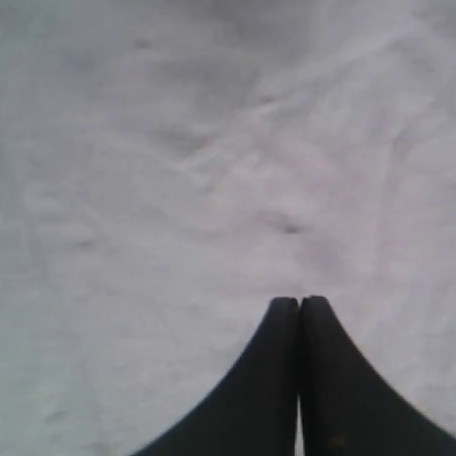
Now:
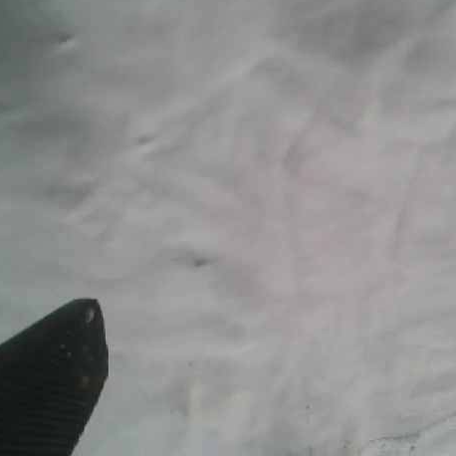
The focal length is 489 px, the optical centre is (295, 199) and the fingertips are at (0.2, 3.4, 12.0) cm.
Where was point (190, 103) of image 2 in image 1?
[319, 70]
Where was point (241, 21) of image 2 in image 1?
out of view
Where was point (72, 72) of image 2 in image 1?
[217, 19]
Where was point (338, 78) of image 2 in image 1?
out of view
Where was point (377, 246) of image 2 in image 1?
out of view
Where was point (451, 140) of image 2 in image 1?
out of view
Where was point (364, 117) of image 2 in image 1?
out of view
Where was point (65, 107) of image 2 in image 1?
[201, 54]
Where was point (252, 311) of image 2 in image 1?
[329, 286]
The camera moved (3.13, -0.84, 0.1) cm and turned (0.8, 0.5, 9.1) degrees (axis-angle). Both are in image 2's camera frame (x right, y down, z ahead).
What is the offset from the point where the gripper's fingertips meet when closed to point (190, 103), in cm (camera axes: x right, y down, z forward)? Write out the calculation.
Match in image 1: (319, 70)
Lens distortion: small
With the camera's turn undone = (319, 70) rotated by (-0.8, -0.5, -9.1) degrees = (295, 75)
Parallax in x = 295 - 190 = 105 px
Pixels from centre = 295 - 295 = 0 px
Depth = (focal length * move right - pixels from centre * move ahead) / parallax = (489 * 3.13 - 0 * 0.1) / 105 = (1530.57 - 0) / 105 = 1530.57 / 105 = 14.6 cm
Right of the camera = (x - centre x) * depth / focal length = (190 - 295) * 14.6 / 489 = -3.1 cm
Down from the camera = (y - centre y) * depth / focal length = (103 - 199) * 14.6 / 489 = -2.9 cm
From the fingertips = (right, down, depth) - fingertips = (-3.1, -2.9, 14.6) - (0.2, 3.4, 12.0) = (-3.3, -6.3, 2.6) cm
Between the fingers? no
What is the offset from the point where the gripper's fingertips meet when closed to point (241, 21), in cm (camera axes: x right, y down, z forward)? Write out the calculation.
Match in image 1: out of view, so can't triangulate
Depth: about 14.3 cm
Right of the camera = (x - centre x) * depth / focal length = (241 - 295) * 14.3 / 489 = -1.6 cm
Down from the camera = (y - centre y) * depth / focal length = (21 - 199) * 14.3 / 489 = -5.2 cm
From the fingertips = (right, down, depth) - fingertips = (-1.6, -5.2, 14.3) - (0.2, 3.4, 12.0) = (-1.8, -8.6, 2.3) cm
Between the fingers? no
